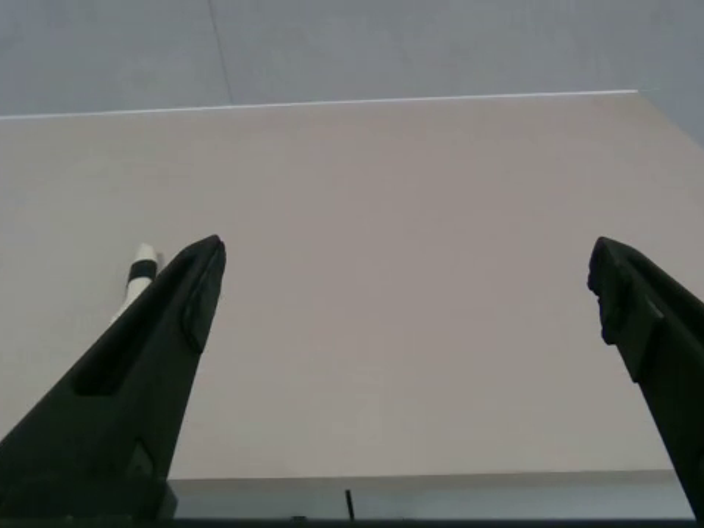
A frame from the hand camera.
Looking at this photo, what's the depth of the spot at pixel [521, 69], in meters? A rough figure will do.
0.72m
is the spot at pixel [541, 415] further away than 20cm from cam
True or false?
true
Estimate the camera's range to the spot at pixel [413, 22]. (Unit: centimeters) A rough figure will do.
68cm
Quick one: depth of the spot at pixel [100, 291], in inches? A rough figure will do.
17in
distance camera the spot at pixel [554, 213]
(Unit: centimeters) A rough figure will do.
46cm
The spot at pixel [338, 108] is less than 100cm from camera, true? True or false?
true
